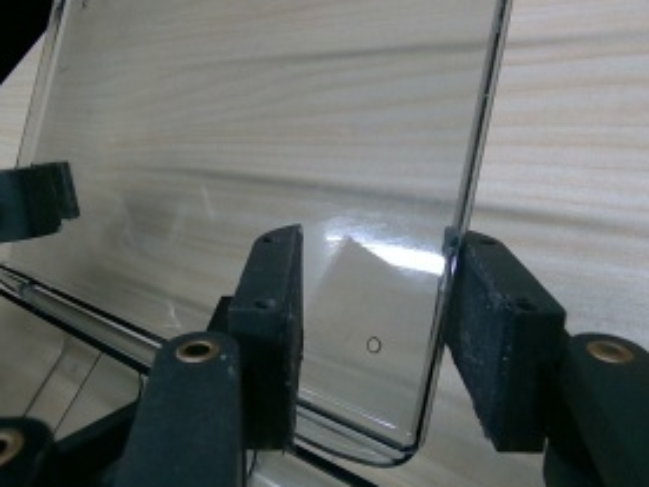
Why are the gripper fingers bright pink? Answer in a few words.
They're black, not pink.
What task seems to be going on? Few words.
Gripping a clear plastic item's edge
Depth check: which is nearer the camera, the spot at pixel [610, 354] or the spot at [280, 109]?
The spot at pixel [610, 354].
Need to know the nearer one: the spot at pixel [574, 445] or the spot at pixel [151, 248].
The spot at pixel [574, 445].
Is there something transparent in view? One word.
Yes
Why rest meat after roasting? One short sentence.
Resting helps the meat keep its juices when it is cut.
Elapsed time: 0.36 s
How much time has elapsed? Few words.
0.36 s
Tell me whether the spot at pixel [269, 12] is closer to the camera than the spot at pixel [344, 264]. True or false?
False.
